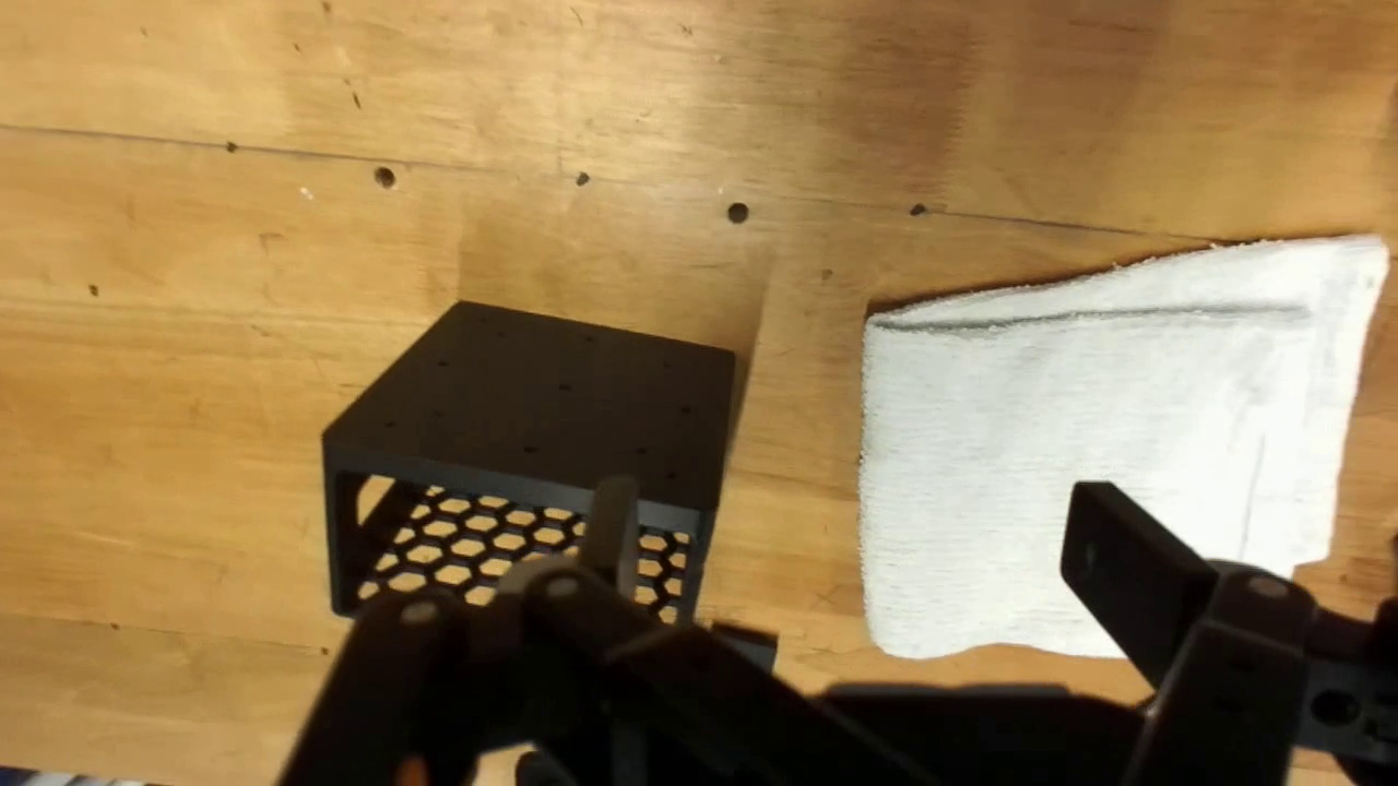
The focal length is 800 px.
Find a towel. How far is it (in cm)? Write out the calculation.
Location: (1158, 374)
Endpoints: (860, 471), (1344, 438)
Size in pixels = √((1344 - 860)² + (471 - 438)²) = 485 px
Physical size ≈ 22.1 cm
Distance from the camera = focal length × physical size / size in pixels = 800 × 22.1 / 485 = 36.5 cm
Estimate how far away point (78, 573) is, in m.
0.48
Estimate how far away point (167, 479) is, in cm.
44.6
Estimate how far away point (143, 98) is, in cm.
35.2
